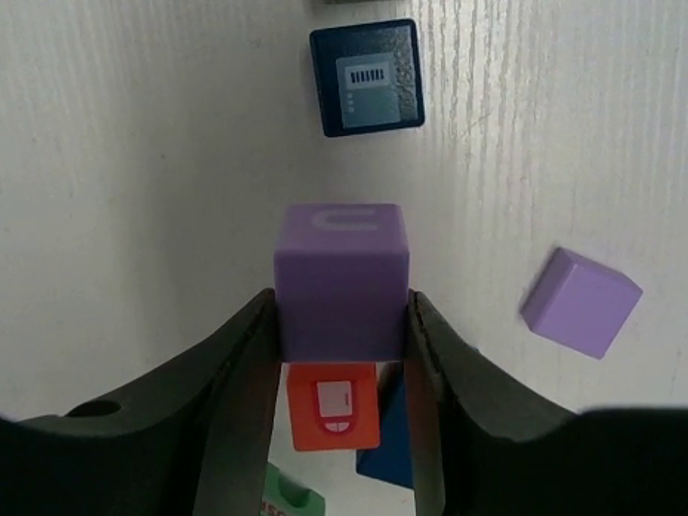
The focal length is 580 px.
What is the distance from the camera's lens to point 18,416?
237mm

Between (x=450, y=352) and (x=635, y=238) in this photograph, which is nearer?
(x=450, y=352)

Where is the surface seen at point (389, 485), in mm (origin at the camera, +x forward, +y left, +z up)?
(244, -19, -95)

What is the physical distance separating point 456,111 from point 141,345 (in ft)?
0.475

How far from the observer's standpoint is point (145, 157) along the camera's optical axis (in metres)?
0.199

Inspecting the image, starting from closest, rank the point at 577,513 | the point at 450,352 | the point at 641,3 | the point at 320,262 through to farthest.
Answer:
the point at 577,513 → the point at 450,352 → the point at 320,262 → the point at 641,3

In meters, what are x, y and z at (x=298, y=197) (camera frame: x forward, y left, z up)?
(0.202, 0.016, 0.021)

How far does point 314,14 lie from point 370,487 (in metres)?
0.186

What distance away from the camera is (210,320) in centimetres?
22.0

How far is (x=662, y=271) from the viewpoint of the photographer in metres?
0.208

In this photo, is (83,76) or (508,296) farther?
(508,296)

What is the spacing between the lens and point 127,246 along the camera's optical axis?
21.0cm

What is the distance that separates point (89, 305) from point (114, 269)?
0.018 m

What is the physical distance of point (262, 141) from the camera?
19.6 cm

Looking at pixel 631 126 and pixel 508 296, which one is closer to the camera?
pixel 631 126

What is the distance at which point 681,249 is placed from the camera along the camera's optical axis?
0.205m

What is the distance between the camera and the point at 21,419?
9.34 inches

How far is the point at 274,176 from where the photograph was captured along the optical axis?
0.656 ft

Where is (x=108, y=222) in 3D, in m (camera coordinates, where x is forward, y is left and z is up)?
(0.207, 0.083, 0.013)

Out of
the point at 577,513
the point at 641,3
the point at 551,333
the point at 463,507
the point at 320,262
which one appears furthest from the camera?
the point at 551,333

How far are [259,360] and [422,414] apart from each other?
34 mm

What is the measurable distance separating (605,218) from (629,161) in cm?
2.1

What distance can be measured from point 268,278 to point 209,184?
4.0 cm
